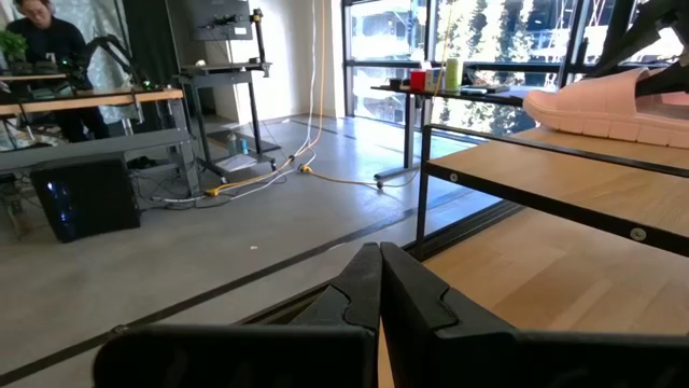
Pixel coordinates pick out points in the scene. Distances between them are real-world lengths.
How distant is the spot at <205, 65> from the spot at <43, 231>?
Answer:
roughly 147 cm
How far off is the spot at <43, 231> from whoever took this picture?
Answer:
roughly 207 cm
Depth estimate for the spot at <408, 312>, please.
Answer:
roughly 7 cm
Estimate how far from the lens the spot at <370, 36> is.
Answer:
roughly 396 cm
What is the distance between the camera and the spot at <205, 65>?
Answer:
roughly 250 cm
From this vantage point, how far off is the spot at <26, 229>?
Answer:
roughly 210 cm
